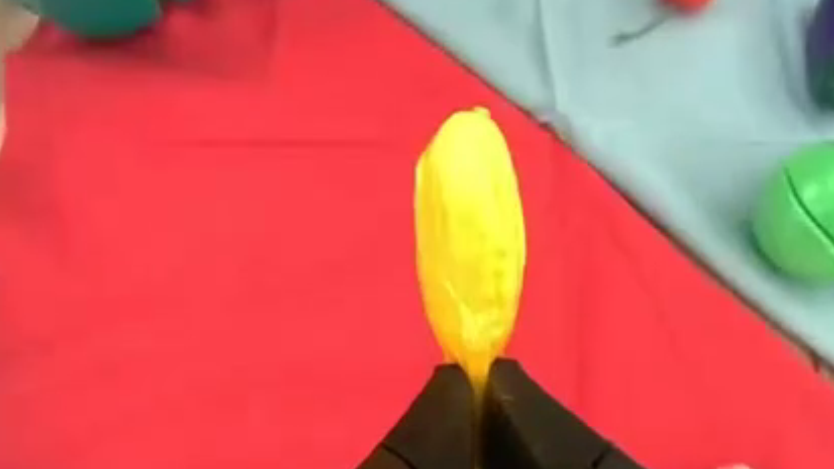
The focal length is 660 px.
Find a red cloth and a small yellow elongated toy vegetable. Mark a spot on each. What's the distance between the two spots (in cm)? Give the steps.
Red cloth: at (182, 354), depth ≈ 21.8 cm
Small yellow elongated toy vegetable: at (471, 229), depth ≈ 10.0 cm
Offset in the image plane ≈ 9.2 cm
Depth offset = 21.8 - 10.0 = 11.8 cm
Straight-line distance = √(offset in the image plane² + depth offset²) = √(9.2² + 11.8²) = 15.0 cm
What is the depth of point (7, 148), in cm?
25.6
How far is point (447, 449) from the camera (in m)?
0.07
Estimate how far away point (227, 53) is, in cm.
28.1
